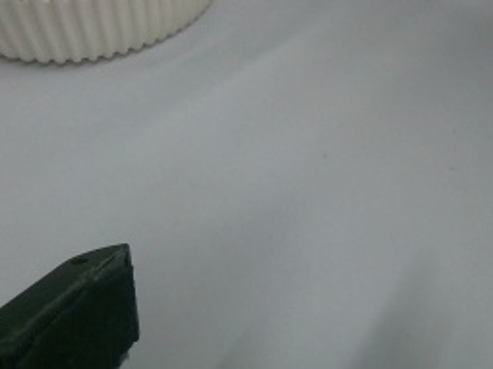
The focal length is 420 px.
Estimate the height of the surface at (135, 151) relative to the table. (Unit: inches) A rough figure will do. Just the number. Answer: 0
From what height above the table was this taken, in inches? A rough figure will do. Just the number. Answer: 5
